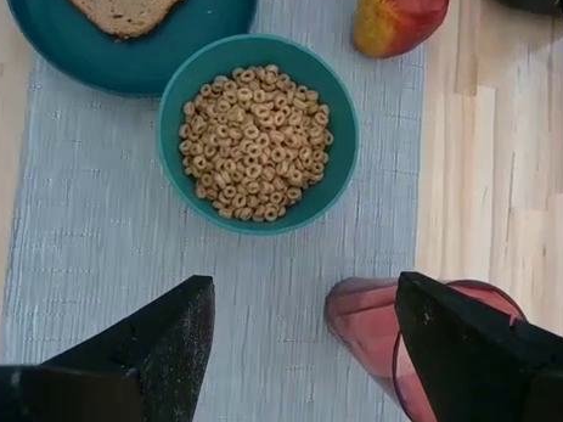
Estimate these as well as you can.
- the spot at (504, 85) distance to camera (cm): 42.8
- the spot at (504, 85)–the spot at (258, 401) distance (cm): 40.4
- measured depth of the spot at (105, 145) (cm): 33.5
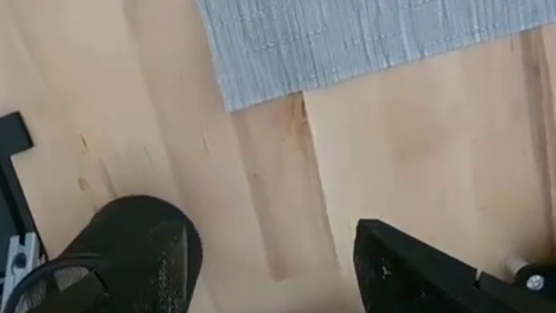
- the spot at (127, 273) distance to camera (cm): 7.3
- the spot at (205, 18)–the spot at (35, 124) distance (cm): 12.4
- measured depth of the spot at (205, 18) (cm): 25.9
